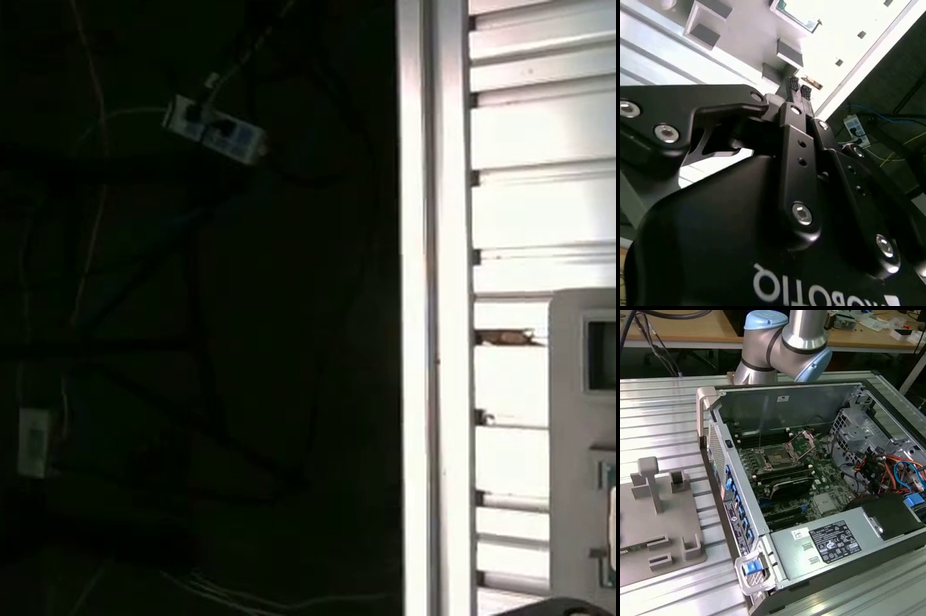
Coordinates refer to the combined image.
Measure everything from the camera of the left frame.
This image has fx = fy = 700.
Query: How far is the spot at x=232, y=228 from where the picture was taken in m? Leave out the unit.
Result: 1.2
Query: depth of the spot at x=334, y=325
[m] Leave out the unit.
Result: 1.2
Query: What's the distance from my viewpoint to the spot at x=197, y=525 in m? Leave out the unit.
Result: 1.2
Query: i need the depth for the spot at x=295, y=299
[m] Leave out the unit.
Result: 1.2
Query: Give me the depth of the spot at x=88, y=284. [m] Leave out the unit.
Result: 1.3
Query: Can you estimate how far the spot at x=96, y=202 is from the spot at x=197, y=525 in m? Leave out the unit.
Result: 0.6
